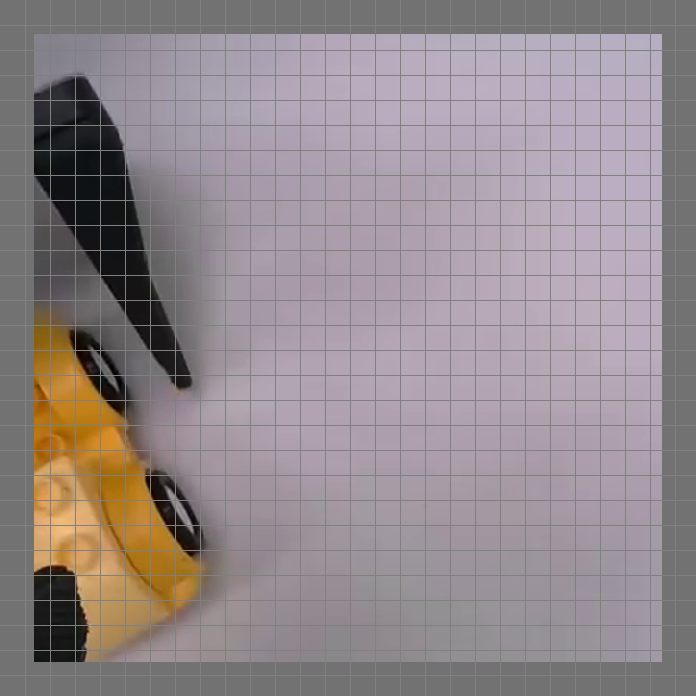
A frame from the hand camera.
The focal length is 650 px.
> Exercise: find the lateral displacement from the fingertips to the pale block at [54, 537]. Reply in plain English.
8.1 centimeters to the left to line up with the pale block at [54, 537].
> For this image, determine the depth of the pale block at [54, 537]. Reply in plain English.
About 15.5 centimeters.
